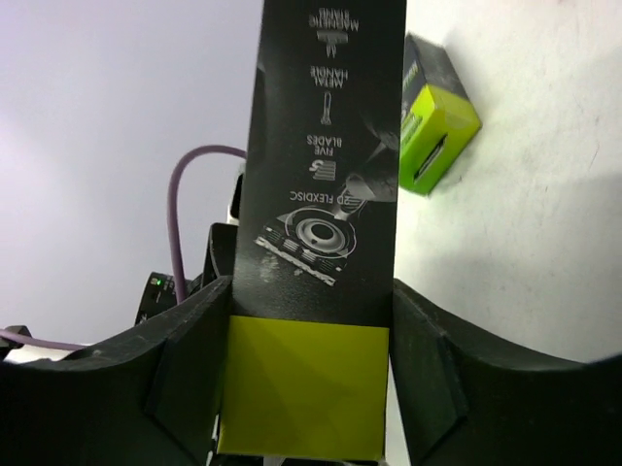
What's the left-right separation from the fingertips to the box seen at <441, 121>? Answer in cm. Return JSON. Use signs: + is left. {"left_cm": -13.1}
